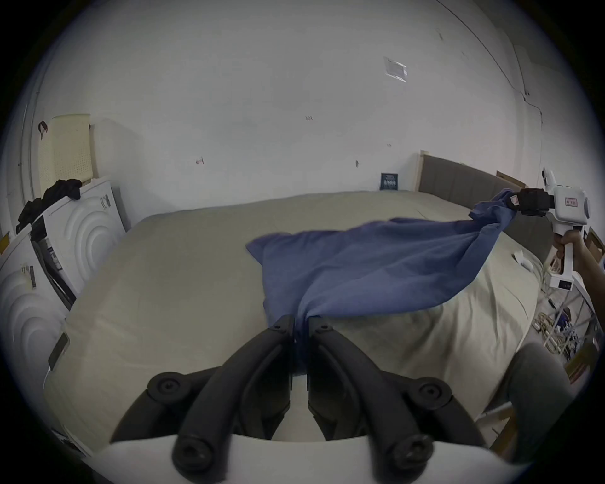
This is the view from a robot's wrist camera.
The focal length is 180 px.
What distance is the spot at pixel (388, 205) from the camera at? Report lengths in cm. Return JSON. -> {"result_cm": 88.3}
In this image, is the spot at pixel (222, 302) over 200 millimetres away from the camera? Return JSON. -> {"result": true}
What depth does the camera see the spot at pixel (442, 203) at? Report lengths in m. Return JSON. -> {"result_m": 0.916}
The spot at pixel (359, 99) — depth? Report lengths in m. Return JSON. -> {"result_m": 0.868}
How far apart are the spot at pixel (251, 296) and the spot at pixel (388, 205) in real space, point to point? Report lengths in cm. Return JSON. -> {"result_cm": 83.5}
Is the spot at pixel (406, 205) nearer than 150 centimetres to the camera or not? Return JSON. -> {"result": true}
